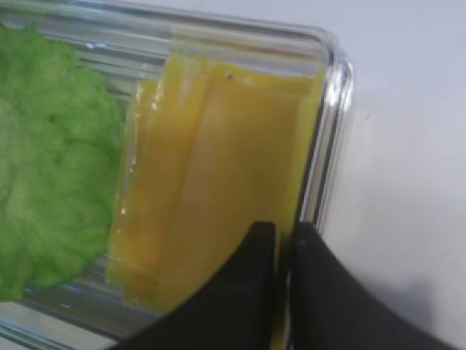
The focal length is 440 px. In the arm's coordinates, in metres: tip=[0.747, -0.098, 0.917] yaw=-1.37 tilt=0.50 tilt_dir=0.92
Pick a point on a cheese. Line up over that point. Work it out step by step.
Cheese: at (219, 180)
Where the gripper would land: (341, 241)
Offset right in the image ≈ -0.036 m
Offset up in the image ≈ 0.027 m
Image right, in the arm's axes = (cos(yaw), sin(yaw)) = (cos(-1.37), sin(-1.37)) = (0.199, -0.980)
Image up, in the arm's axes = (-sin(yaw), cos(yaw)) = (0.980, 0.199)
Move = offset right × image right + offset up × image up = -0.036 × (0.199, -0.980) + 0.027 × (0.980, 0.199) = (0.019, 0.041) m
Goal = tip + move = (0.747, -0.098) + (0.019, 0.041) = (0.766, -0.057) m
Length of the move = √(0.019² + 0.041²) = 0.045 m
Already lined up (within 0.02 m)? 0.045 ≥ 0.02, so no
